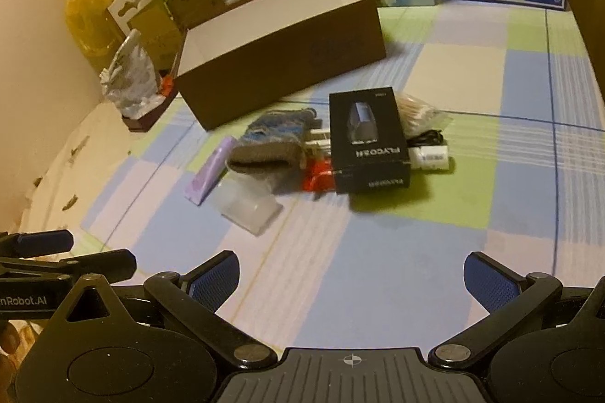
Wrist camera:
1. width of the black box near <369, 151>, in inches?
3.1 in
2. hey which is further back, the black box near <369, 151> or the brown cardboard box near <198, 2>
the brown cardboard box
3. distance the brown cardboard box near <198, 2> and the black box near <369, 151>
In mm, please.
1356 mm
